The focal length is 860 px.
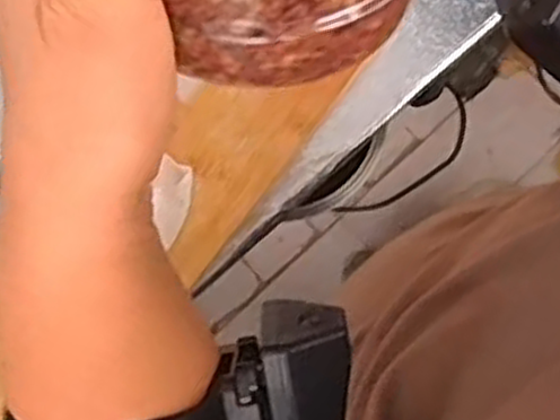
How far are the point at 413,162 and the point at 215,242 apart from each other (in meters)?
0.89

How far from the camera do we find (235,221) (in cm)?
58.4

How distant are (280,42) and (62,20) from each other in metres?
0.06

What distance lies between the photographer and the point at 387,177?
141.7 centimetres

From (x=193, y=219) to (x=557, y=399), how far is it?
1.063 feet

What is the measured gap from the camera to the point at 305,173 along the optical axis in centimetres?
59.9

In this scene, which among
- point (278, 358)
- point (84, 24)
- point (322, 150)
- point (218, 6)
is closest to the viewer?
point (84, 24)

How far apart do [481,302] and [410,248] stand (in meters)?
0.14

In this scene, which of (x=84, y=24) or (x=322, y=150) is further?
(x=322, y=150)

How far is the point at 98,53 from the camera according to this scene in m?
0.21

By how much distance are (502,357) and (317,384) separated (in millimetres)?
81

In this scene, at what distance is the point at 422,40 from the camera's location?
619 millimetres

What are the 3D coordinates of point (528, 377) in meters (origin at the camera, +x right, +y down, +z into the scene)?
(0.087, 0.058, 0.311)

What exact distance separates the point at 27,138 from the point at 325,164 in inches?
15.30

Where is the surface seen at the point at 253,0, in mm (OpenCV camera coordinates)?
(-7, -57, 229)

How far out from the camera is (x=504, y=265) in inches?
14.35

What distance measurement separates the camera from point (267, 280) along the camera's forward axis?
4.430ft

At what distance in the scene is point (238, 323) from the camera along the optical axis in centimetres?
132.6

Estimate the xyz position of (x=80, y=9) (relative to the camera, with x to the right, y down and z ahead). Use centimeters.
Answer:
(-4.9, -4.9, 20.7)

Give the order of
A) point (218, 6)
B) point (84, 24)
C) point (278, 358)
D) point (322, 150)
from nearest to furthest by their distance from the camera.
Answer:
point (84, 24)
point (218, 6)
point (278, 358)
point (322, 150)

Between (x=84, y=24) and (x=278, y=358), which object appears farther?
(x=278, y=358)

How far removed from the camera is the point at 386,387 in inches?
14.59
